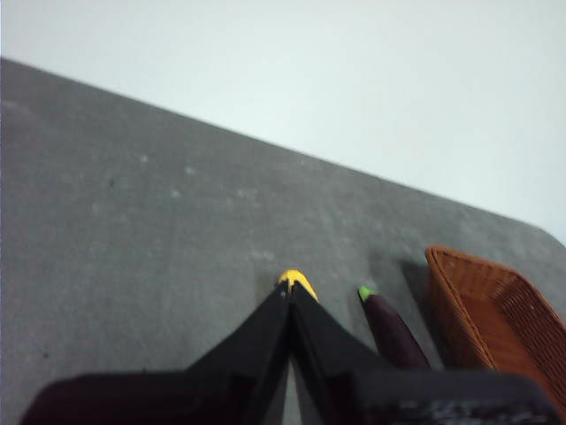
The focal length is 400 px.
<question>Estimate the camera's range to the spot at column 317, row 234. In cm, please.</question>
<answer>59.4 cm</answer>
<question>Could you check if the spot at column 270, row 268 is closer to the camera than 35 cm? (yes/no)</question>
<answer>no</answer>
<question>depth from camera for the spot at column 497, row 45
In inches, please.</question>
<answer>29.1 in</answer>
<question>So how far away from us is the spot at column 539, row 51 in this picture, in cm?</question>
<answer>76.1 cm</answer>
